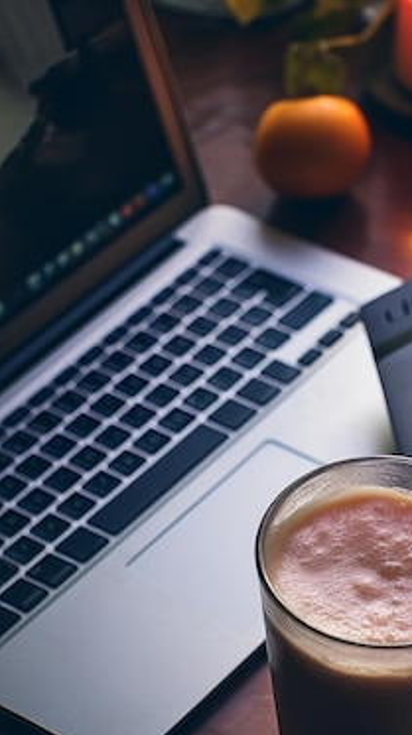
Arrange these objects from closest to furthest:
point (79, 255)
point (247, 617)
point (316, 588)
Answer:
point (316, 588) → point (247, 617) → point (79, 255)

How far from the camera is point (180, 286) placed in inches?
42.1

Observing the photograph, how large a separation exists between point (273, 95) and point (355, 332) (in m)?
0.31

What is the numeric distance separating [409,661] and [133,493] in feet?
1.02

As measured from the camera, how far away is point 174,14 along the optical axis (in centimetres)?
135

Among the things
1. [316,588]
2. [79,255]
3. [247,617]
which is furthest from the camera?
[79,255]

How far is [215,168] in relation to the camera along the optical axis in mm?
1194

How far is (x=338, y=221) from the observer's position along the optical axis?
1.13 meters

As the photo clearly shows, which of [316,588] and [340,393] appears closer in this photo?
[316,588]

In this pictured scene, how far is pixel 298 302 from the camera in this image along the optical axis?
1.04 metres

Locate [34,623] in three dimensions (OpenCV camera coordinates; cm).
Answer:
(-9, 14, 85)

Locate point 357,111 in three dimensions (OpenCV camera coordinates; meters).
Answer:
(0.11, -0.19, 1.14)

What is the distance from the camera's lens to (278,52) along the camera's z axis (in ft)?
4.27

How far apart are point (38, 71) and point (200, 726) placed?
435 mm

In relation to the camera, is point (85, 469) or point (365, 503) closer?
point (365, 503)

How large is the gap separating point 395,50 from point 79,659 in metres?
0.62

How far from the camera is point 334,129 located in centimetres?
110

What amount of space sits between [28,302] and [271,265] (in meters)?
0.18

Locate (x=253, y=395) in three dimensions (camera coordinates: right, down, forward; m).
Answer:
(0.03, 0.02, 0.98)

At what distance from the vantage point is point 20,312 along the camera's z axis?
3.33ft

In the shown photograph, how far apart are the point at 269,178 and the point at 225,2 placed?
221mm

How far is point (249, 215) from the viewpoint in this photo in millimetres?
1132

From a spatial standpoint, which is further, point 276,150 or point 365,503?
point 276,150
